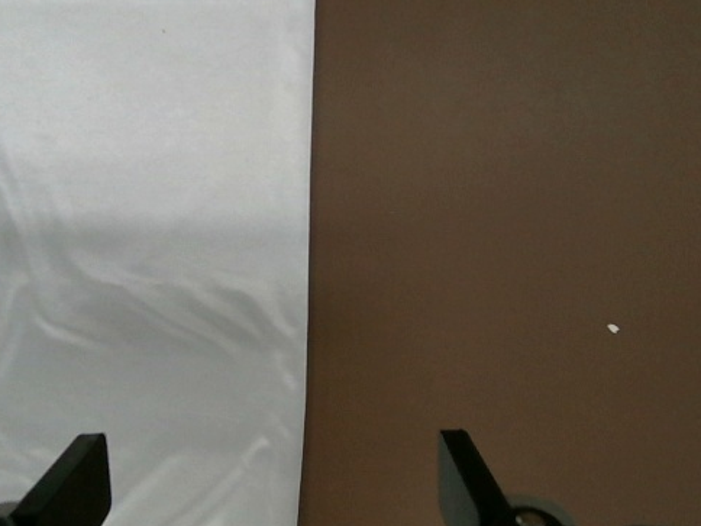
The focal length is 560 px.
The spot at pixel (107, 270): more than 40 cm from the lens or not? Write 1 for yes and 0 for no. 1
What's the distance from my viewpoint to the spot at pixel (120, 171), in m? 0.55
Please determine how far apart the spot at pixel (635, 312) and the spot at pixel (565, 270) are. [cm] 8
